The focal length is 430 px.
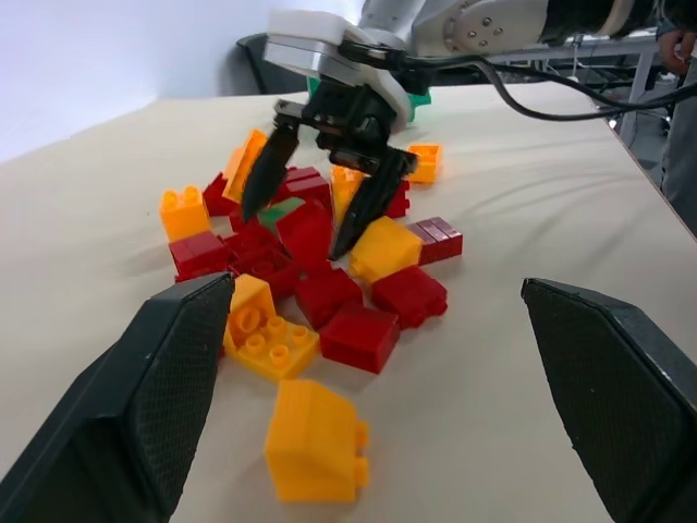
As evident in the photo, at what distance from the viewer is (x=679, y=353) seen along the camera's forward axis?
0.066 m

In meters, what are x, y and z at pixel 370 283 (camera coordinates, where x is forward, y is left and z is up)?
(0.262, -0.014, -0.012)

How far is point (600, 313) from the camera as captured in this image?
2.91 inches

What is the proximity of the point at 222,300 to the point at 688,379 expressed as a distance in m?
0.085

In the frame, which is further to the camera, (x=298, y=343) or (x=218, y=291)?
(x=298, y=343)

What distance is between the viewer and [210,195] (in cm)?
36.4

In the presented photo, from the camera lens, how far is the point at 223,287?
9.7cm

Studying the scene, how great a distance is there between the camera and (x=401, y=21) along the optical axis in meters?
0.281

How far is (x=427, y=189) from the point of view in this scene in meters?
0.385

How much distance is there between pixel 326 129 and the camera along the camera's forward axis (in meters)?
0.266

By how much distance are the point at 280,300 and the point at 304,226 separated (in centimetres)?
4.9

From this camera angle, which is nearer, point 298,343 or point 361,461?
point 361,461

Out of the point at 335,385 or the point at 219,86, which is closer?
the point at 335,385

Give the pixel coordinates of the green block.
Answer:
[285,209]

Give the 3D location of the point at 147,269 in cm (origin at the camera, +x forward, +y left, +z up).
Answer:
(32.1, 15.1, -0.5)

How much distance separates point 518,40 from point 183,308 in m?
0.301

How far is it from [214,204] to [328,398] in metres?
0.252

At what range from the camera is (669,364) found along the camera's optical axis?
6.3cm
